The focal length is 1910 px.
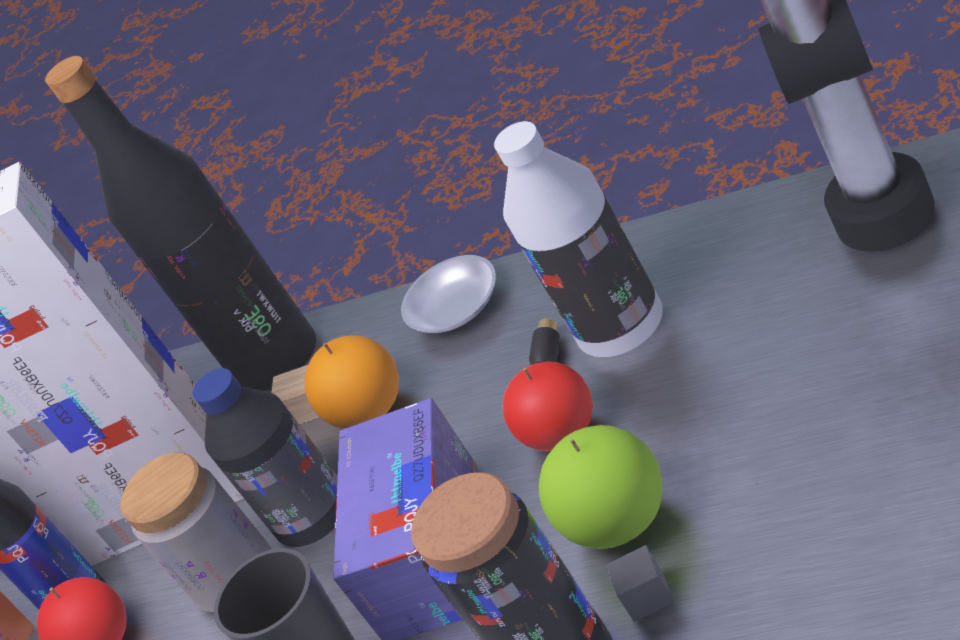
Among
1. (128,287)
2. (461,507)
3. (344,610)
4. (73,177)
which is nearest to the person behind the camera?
(461,507)

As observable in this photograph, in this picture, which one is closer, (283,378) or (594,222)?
(594,222)

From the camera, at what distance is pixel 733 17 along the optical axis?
314.2 cm

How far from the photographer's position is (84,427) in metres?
1.35

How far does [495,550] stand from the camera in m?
1.05

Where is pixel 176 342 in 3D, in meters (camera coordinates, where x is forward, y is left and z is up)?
(3.191, 0.507, -0.038)

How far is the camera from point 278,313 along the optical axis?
1.46 m

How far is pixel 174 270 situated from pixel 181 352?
0.18m

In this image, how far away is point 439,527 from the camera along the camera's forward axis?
1.07 metres

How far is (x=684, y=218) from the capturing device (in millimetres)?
1413

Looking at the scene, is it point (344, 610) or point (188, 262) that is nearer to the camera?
point (344, 610)

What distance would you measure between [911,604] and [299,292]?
2.13 m

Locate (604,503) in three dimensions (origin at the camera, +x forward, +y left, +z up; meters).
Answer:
(1.166, -0.076, -0.112)

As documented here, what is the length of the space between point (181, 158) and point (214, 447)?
0.23m

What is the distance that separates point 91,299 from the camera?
128.2 cm

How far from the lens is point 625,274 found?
1.31 m

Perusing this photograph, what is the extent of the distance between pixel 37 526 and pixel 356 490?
255mm

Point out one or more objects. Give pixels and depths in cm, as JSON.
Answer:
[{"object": "bottle", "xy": [188, 239], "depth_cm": 139.4}, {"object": "block", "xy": [639, 583], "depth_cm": 114.6}]
